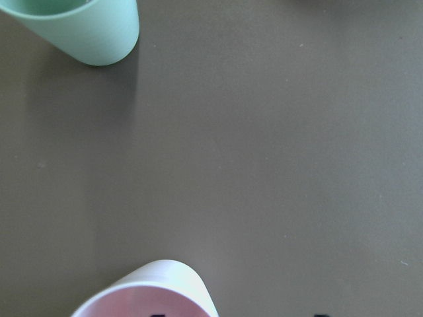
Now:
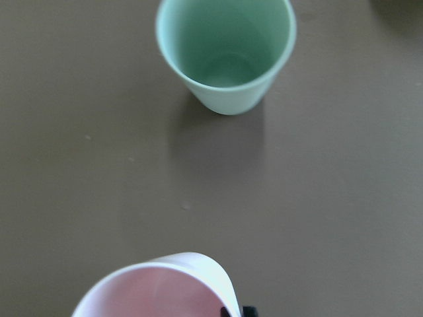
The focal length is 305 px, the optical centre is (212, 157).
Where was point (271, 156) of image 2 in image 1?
[142, 113]
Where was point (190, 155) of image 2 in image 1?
[50, 109]
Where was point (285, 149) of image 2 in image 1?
[158, 107]
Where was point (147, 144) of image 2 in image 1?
[2, 95]
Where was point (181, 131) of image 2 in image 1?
[42, 82]
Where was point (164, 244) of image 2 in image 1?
[15, 207]
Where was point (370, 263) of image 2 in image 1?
[237, 230]
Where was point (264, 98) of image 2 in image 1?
[137, 49]
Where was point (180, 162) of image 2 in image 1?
[39, 117]
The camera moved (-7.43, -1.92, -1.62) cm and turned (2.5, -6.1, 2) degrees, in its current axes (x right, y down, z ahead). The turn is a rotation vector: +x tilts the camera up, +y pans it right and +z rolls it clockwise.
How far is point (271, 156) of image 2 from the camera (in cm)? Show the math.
Match in image 1: (142, 113)
Lens distortion: small
Corrected for the turn = (142, 113) rotated by (-2.5, 6.1, -2) degrees = (175, 129)
Shift in x = 175 - 271 = -96 px
Pixels from centre = 175 - 212 = -37 px
Depth = (focal length * move right - pixels from centre * move ahead) / shift = (305 * (-7.43) - (-37) * (-1.62)) / (-96) = (-2266.15 - 59.94) / (-96) = -2326.09 / (-96) = 24.2 cm
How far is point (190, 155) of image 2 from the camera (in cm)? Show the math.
Match in image 1: (50, 109)
Lens distortion: small
Corrected for the turn = (50, 109) rotated by (-2.5, 6.1, -2) degrees = (89, 129)
Shift in x = 89 - 190 = -101 px
Pixels from centre = 89 - 212 = -123 px
Depth = (focal length * move right - pixels from centre * move ahead) / shift = (305 * (-7.43) - (-123) * (-1.62)) / (-101) = (-2266.15 - 199.26) / (-101) = -2465.41 / (-101) = 24.4 cm
